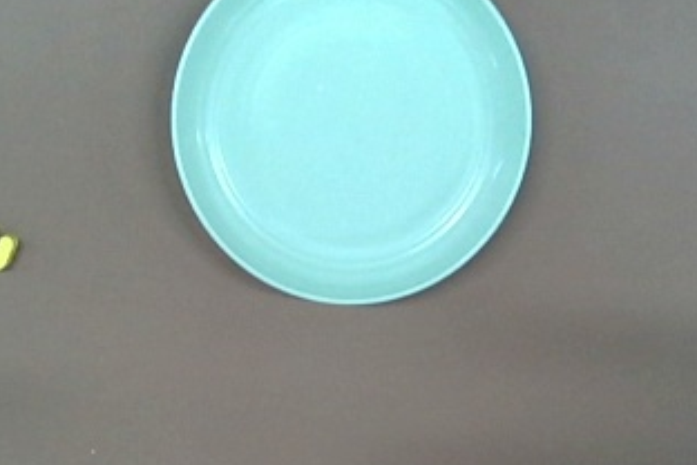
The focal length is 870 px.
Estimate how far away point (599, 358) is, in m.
0.541
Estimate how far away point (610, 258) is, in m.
0.524
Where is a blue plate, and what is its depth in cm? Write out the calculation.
Location: (349, 119)
Opposite edges: (173, 119), (530, 119)
Span in the image = 530 - 173 = 357 px
Actual span ≈ 19.7 cm
Depth = focal length · actual span / span in the image = 870 · 19.7 / 357 = 48.0 cm
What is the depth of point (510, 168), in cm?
48.8
